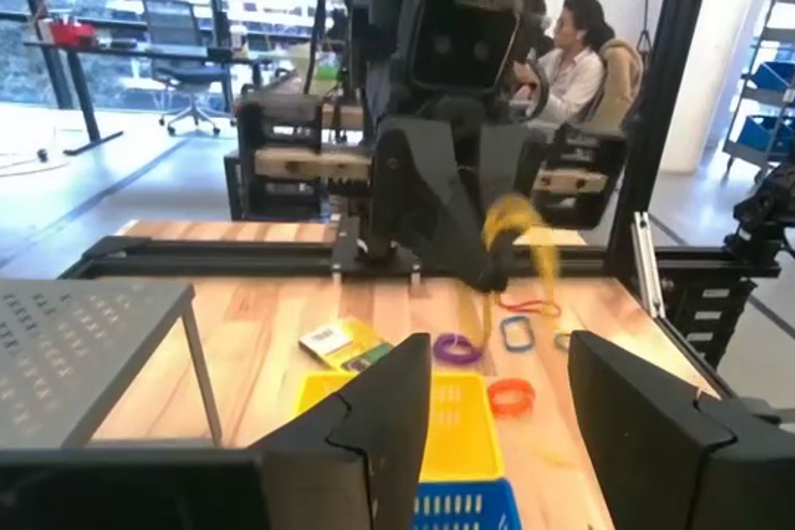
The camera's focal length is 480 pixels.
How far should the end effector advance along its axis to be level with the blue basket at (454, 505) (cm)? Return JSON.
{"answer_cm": 15.1}
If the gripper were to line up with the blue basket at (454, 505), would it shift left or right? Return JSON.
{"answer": "left"}
